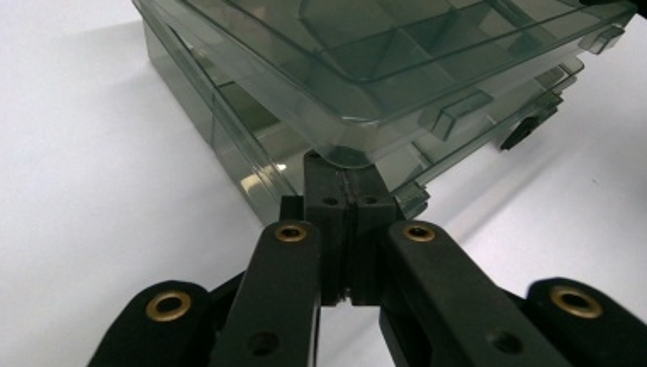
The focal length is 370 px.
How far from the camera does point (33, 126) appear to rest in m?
0.14

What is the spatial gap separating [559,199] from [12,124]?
0.872 ft

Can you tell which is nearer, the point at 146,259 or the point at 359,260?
the point at 359,260

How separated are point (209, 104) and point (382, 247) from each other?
0.260 ft

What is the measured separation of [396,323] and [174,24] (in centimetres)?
11.6

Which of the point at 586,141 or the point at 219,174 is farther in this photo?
the point at 586,141

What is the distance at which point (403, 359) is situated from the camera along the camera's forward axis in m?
0.07

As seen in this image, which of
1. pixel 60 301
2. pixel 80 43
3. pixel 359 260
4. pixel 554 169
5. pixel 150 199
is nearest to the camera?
pixel 359 260

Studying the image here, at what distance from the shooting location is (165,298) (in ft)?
0.20

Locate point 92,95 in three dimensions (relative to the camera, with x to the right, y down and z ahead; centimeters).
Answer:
(-10.2, -3.8, 15.7)

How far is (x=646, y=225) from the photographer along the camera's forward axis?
8.65 inches

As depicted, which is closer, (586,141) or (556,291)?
(556,291)

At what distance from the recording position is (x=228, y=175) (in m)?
0.16

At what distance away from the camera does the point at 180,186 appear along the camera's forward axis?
0.15m

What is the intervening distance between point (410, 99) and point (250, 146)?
46 millimetres

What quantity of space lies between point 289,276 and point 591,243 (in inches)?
7.93

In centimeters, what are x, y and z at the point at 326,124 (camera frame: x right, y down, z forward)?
(0.1, -1.3, 8.0)

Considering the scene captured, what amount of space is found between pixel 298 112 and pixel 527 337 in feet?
0.20

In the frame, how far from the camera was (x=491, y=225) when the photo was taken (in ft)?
0.61

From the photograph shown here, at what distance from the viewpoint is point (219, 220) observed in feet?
0.48

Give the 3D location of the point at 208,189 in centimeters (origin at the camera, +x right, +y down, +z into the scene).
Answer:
(-4.8, 0.2, 15.1)

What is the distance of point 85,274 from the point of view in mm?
122

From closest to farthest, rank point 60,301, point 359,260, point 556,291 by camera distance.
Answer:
point 556,291
point 359,260
point 60,301
